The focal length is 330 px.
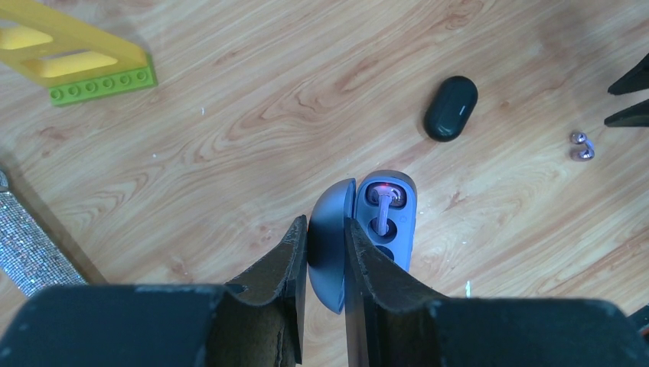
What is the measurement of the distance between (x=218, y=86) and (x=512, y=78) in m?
0.298

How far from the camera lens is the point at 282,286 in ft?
0.250

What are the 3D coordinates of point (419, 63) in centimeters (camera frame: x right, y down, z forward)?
(8.9, -12.4, 33.3)

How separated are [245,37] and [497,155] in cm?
28.1

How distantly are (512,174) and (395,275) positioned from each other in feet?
1.012

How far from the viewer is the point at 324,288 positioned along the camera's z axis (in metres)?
0.144

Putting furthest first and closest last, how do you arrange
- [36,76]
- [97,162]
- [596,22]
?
[596,22] > [97,162] > [36,76]

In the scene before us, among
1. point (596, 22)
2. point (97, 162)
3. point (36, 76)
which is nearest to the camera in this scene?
point (36, 76)

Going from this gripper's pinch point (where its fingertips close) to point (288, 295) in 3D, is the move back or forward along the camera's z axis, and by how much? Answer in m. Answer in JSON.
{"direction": "back", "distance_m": 0.081}

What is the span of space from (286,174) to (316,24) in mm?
152

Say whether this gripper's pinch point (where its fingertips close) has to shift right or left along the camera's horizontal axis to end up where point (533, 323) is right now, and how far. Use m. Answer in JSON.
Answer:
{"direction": "right", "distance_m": 0.022}

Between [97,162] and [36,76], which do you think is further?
[97,162]

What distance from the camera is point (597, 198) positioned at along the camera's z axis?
1.127 ft

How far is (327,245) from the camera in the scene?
0.138 metres

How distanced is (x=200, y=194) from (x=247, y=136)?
0.240 ft

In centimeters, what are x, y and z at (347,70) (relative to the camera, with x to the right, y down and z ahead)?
(1.7, -11.6, 33.0)

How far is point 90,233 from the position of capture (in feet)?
1.047

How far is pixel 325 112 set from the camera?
12.96 inches

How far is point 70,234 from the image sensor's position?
318mm

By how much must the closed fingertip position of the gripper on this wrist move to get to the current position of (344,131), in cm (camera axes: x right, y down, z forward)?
(1.6, -7.2, 18.1)

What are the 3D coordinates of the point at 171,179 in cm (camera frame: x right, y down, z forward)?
(-15.5, -0.7, 32.3)

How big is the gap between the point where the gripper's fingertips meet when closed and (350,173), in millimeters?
186

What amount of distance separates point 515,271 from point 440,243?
8.5 centimetres

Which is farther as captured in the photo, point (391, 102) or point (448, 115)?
point (391, 102)

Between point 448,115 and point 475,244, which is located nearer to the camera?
point 448,115

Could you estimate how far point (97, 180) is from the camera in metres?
0.319

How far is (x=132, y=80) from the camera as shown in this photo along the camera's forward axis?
31.1 centimetres
